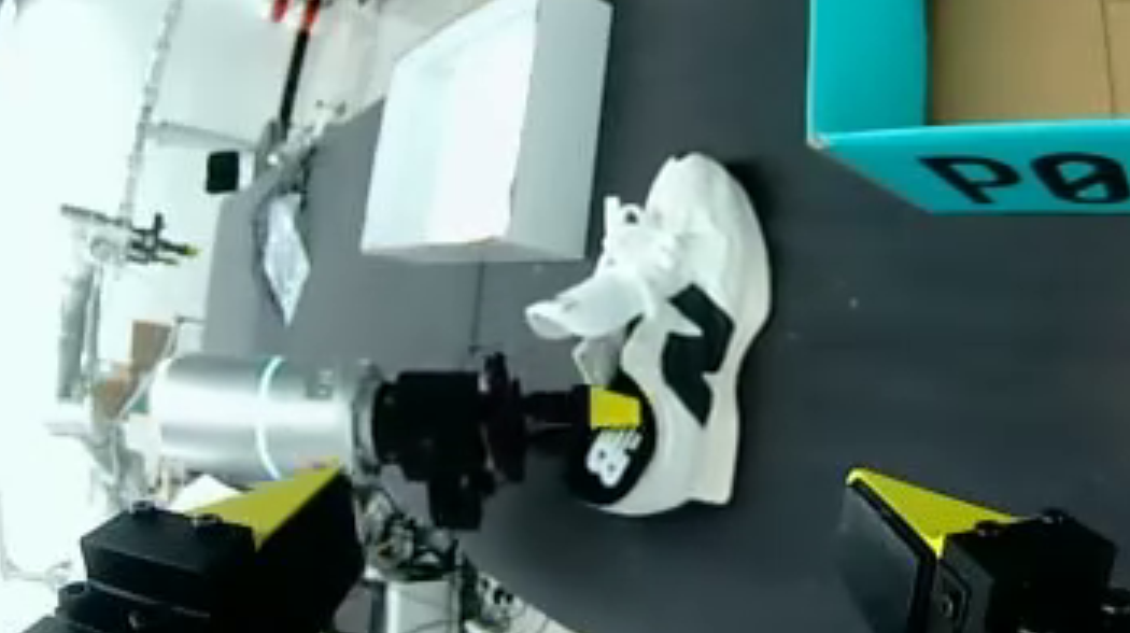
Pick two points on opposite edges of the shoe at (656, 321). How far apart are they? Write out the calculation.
True span ~ 24.5 cm
Edge pixels: (627, 204), (702, 502)
Apparent span = sqrt((702 - 627)**2 + (502 - 204)**2) = 307 px
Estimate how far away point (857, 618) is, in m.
0.41
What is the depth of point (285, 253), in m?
1.51
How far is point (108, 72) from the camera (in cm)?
373.5
